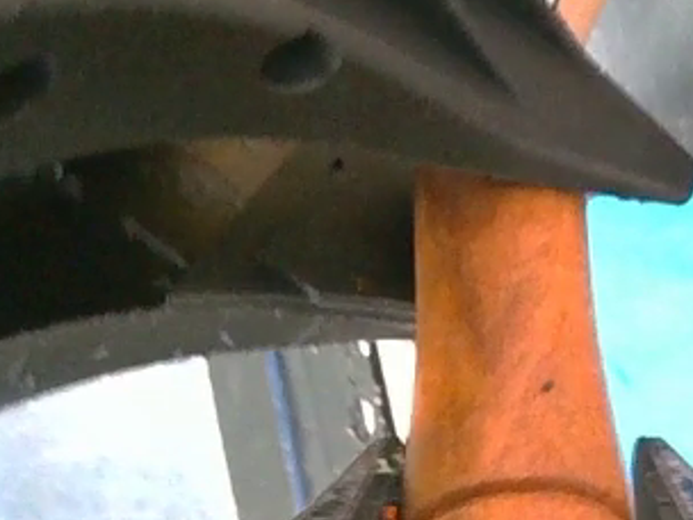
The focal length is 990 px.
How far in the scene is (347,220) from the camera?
17.3 centimetres

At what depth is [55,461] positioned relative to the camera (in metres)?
0.636

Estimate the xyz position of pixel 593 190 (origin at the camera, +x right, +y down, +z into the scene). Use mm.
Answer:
(38, -11, 149)

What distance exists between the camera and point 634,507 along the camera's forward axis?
0.117 meters

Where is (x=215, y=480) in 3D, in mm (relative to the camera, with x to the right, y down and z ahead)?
(-59, 105, 484)

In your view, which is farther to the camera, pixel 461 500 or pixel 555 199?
pixel 555 199

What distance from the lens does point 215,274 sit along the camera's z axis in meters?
0.153

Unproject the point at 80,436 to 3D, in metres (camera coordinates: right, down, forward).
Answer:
(-0.148, 0.102, 0.602)

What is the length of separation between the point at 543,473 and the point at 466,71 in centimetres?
6.1

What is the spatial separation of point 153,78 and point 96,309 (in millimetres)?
46

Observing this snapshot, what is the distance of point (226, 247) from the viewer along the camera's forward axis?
0.157m

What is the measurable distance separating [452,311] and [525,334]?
0.012 meters

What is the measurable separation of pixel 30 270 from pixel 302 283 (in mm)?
38

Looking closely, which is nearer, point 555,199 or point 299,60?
point 299,60

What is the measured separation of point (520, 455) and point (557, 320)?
0.077 feet

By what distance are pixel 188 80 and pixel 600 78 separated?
78 millimetres

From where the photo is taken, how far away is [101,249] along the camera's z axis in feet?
0.487

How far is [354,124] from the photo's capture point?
126mm

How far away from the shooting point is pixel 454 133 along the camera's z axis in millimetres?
133

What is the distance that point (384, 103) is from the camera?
12.4cm
